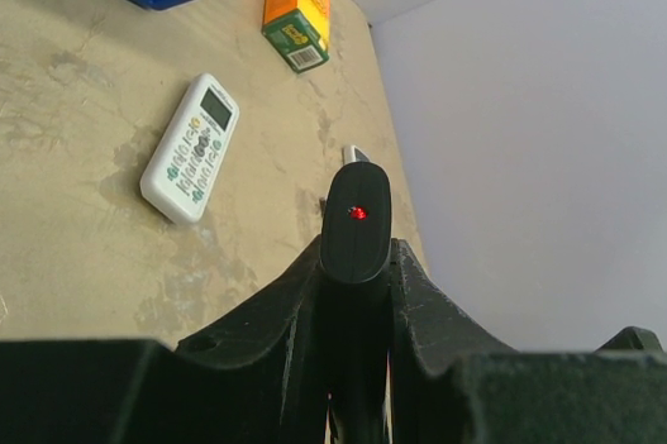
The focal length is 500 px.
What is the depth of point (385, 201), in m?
0.111
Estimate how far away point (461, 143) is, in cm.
90.5
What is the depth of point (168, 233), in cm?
34.1
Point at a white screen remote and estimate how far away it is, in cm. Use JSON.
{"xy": [182, 168], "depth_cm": 34.2}
